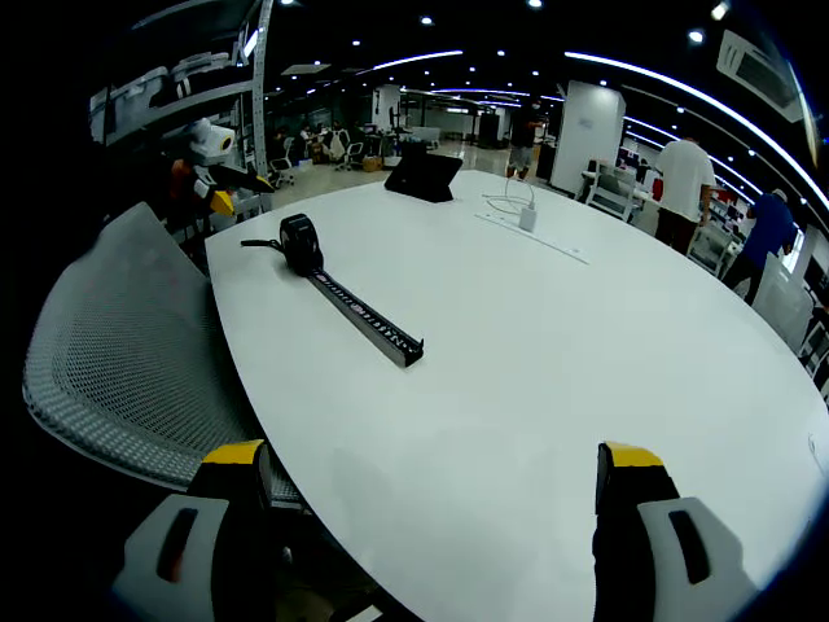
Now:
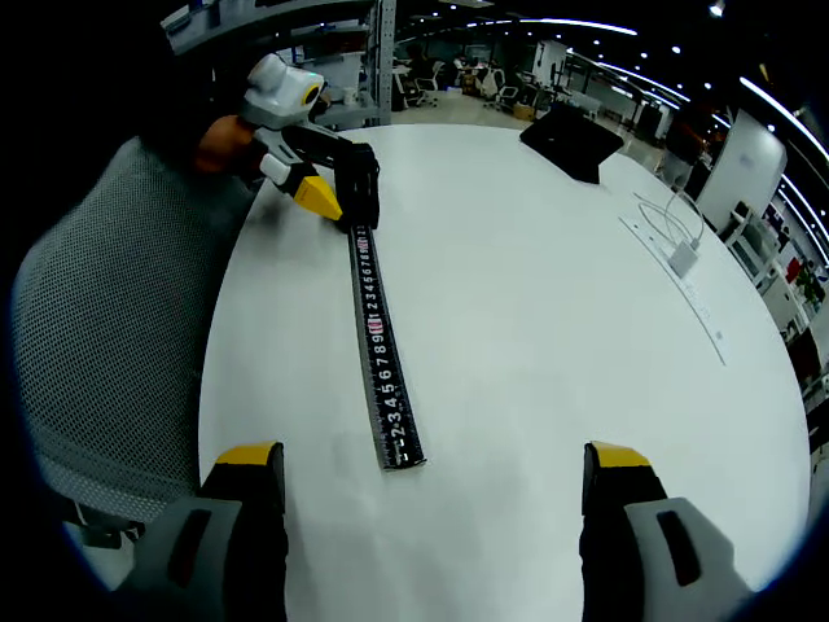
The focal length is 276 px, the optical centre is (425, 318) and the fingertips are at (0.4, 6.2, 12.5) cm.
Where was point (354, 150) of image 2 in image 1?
[289, 222]
